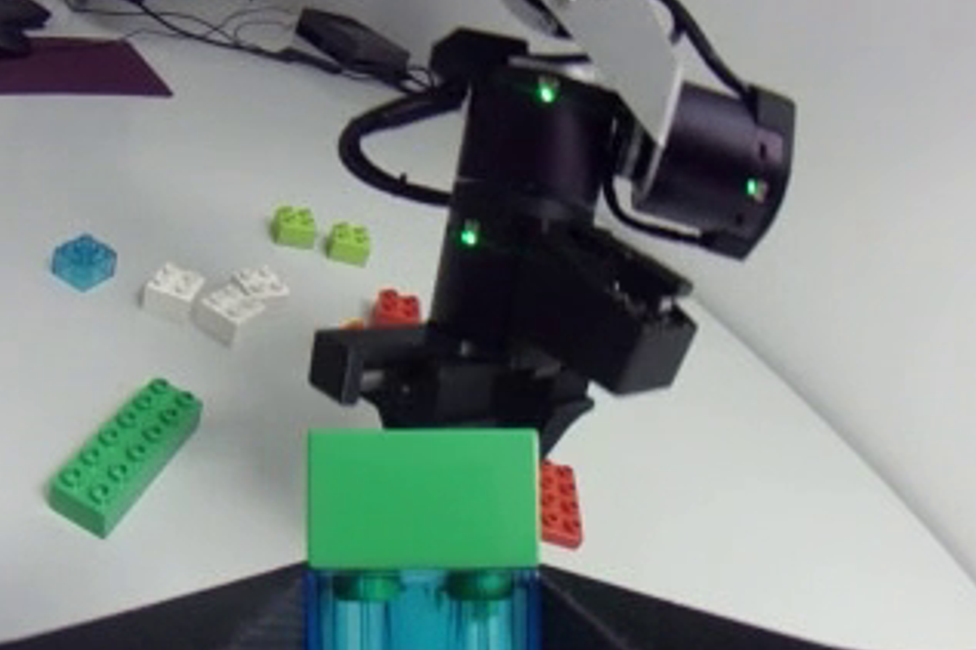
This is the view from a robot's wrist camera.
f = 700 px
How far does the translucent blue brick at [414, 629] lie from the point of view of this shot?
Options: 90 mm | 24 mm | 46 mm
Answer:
90 mm
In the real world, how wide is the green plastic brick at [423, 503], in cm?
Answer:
1.9 cm
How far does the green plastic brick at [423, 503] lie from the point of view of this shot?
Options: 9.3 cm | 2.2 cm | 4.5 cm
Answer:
9.3 cm
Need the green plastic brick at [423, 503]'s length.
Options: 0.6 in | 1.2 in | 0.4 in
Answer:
1.2 in
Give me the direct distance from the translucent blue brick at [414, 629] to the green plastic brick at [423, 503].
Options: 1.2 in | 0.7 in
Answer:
0.7 in
